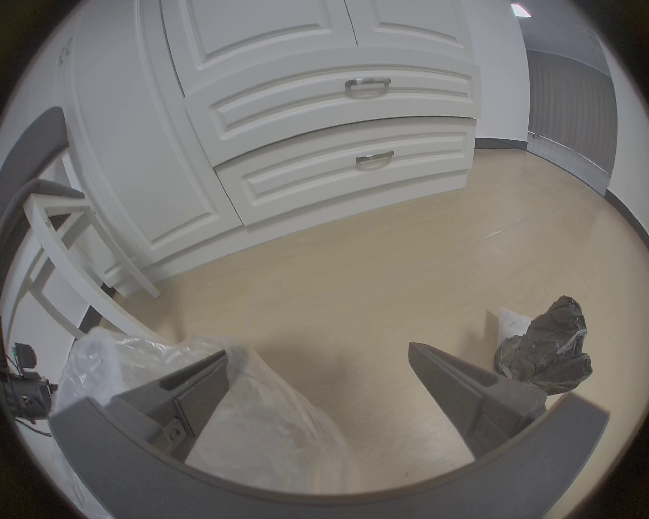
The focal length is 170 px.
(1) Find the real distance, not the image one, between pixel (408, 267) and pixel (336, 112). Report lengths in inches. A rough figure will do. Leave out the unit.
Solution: 15
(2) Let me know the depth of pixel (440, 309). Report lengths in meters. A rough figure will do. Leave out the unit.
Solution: 0.27
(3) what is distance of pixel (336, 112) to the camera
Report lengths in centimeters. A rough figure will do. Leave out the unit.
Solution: 32
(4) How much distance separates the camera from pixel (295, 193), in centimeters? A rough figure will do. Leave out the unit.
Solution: 45
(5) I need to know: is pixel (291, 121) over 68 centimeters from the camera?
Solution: Nope
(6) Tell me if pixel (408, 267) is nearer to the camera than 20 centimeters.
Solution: Nope
